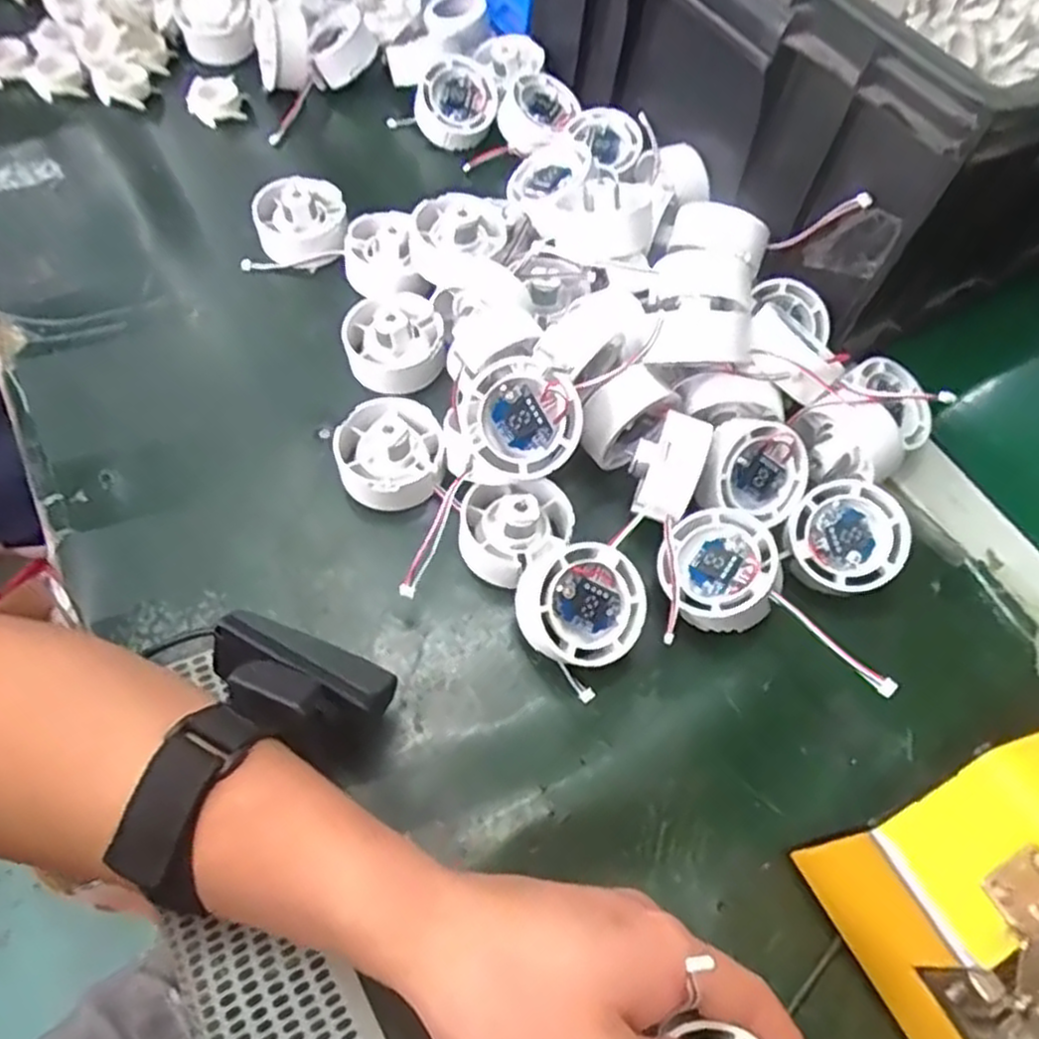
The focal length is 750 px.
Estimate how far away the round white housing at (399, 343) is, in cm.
41.9
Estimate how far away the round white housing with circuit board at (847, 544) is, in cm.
37.4
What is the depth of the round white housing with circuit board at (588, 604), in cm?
34.4
